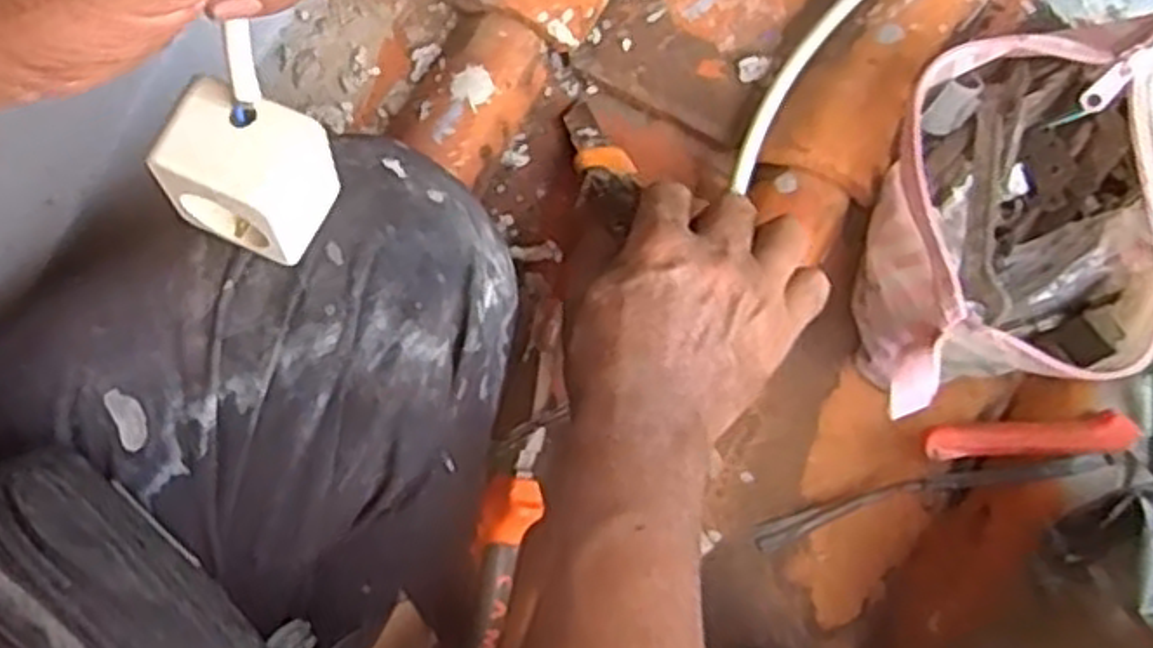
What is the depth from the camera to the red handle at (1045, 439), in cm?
50.4
